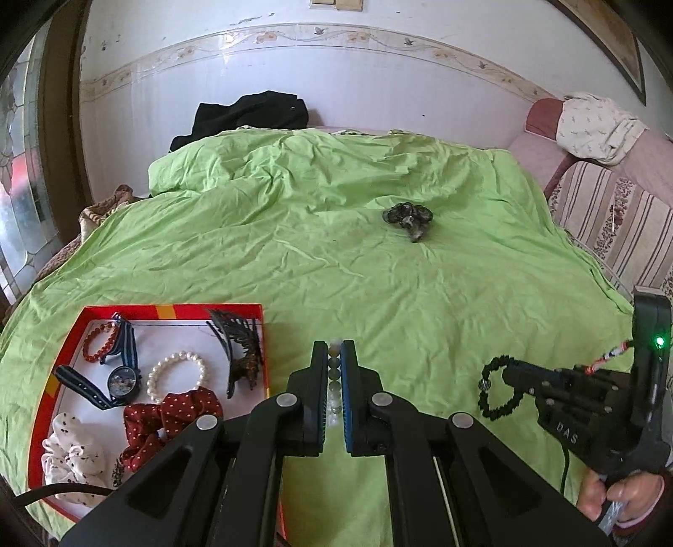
From the viewpoint of this photo, point (320, 500) is 0.15 m away.
The distance from the camera to point (390, 399) is 0.07 m.
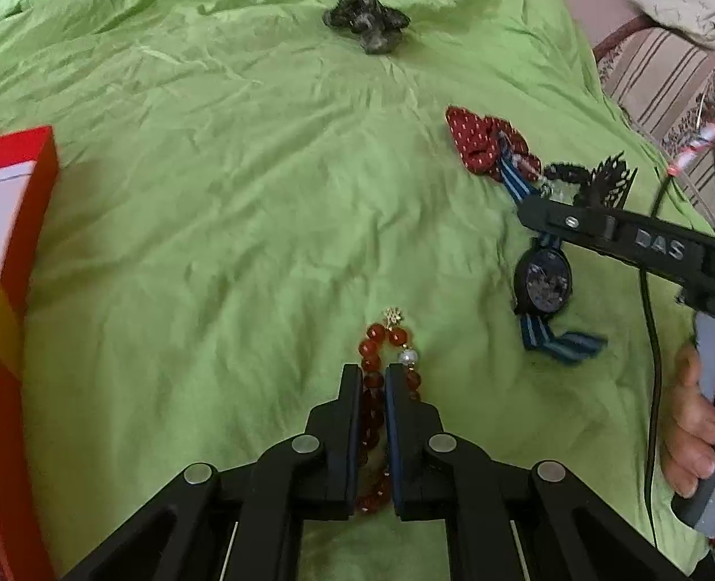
From the viewpoint of this photo, point (356, 110) is 0.24 m away.
The distance from the camera to point (581, 198) is 0.26 m.
